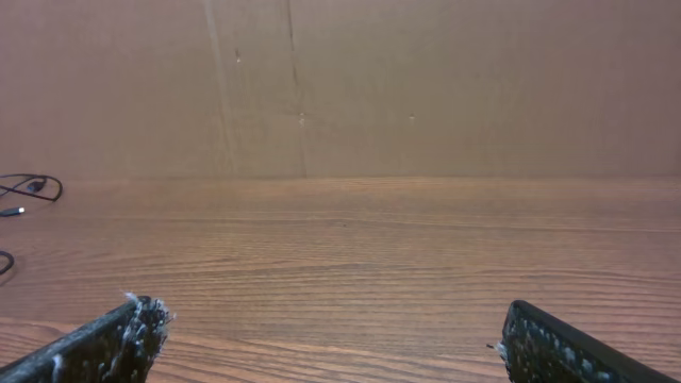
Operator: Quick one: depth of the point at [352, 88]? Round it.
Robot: Approx. 0.58 m
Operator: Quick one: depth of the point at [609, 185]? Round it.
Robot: Approx. 0.55 m
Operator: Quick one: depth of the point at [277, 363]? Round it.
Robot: Approx. 0.30 m
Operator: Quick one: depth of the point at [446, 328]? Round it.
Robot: Approx. 0.32 m
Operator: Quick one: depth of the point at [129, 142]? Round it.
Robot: Approx. 0.69 m
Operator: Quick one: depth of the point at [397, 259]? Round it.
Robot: Approx. 0.42 m
